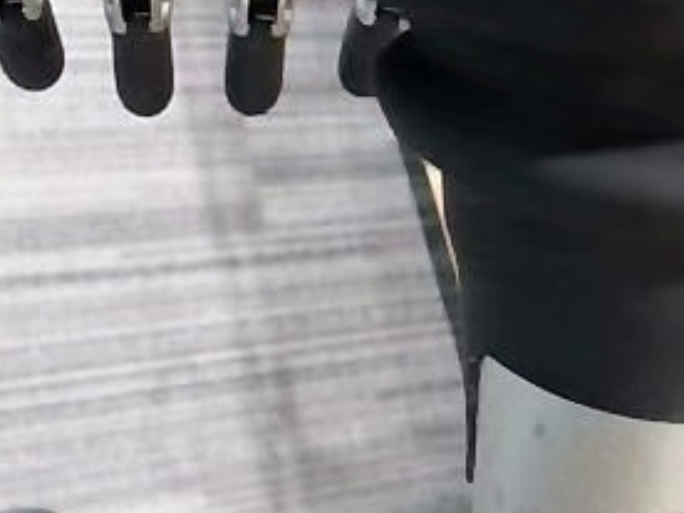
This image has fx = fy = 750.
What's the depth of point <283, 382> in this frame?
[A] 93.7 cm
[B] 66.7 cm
B
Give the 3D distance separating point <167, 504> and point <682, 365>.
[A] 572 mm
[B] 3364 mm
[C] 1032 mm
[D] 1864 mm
A
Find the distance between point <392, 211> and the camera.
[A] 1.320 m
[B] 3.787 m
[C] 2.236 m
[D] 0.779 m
D
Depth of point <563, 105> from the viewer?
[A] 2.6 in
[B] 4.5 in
A
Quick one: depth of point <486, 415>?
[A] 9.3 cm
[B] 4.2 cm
A
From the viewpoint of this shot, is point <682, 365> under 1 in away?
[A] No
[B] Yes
A
